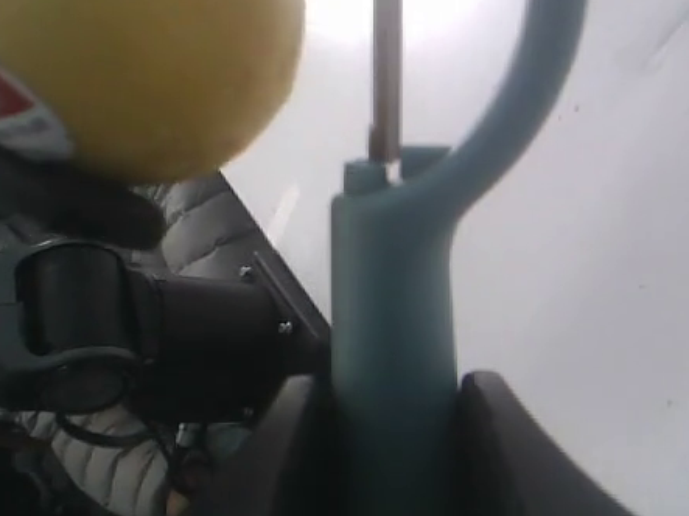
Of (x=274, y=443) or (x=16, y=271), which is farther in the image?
(x=16, y=271)

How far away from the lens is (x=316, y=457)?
4.16 inches

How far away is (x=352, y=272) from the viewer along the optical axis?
0.10 metres

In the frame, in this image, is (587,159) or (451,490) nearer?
(451,490)

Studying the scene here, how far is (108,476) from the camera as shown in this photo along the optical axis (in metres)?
0.85

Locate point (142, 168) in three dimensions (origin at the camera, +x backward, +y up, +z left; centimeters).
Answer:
(-11.6, 1.3, 3.0)

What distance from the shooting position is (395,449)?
104 mm

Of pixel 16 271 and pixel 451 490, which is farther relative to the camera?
pixel 16 271

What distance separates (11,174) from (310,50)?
463mm

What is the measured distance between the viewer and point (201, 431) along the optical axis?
545 mm

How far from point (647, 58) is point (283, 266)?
292mm

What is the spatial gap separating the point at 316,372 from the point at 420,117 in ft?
0.55

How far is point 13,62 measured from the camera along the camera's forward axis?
0.317 ft

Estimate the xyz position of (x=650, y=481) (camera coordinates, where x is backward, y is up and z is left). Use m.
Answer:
(-0.295, -0.086, -0.118)

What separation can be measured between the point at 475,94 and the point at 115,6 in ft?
1.09

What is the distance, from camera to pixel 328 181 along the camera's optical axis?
0.51m

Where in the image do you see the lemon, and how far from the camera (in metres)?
[114,24], 0.097 metres

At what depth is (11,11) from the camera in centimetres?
9.3

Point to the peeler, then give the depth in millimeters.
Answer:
(394, 306), 104 millimeters
